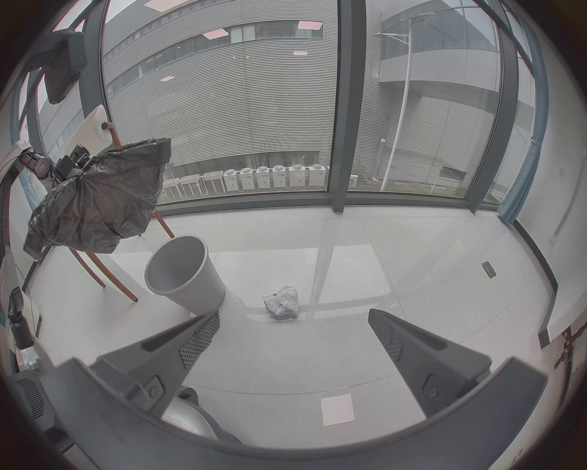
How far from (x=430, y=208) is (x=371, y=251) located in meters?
0.81

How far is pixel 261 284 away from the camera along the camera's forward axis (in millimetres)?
634

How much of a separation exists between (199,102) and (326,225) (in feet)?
3.23

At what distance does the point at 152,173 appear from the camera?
9.09 inches

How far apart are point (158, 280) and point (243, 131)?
2.692 ft

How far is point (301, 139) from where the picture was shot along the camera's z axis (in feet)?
2.65

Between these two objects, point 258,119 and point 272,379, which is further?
point 258,119

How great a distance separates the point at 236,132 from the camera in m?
0.76

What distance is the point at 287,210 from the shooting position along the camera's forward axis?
97.4 cm

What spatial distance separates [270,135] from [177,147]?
579 millimetres

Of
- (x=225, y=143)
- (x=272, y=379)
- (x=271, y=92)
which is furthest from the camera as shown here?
(x=225, y=143)

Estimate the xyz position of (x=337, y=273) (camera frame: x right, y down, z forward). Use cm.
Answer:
(19.4, 16.2, 66.1)

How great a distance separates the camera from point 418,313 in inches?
19.59

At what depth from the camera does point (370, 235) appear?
0.81m

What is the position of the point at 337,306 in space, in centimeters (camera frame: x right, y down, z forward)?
(17.0, 26.6, 55.8)

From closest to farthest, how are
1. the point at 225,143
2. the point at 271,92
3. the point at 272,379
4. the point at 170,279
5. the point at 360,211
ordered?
the point at 272,379
the point at 170,279
the point at 271,92
the point at 225,143
the point at 360,211

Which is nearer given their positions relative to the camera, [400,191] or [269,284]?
[269,284]

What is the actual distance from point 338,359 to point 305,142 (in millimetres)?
1014

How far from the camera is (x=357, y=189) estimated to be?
102.3 centimetres

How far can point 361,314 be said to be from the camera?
0.53 m

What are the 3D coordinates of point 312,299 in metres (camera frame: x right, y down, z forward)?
(0.080, 0.242, 0.585)

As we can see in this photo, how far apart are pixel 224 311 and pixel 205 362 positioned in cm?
20.1

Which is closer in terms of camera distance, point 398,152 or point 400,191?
point 398,152
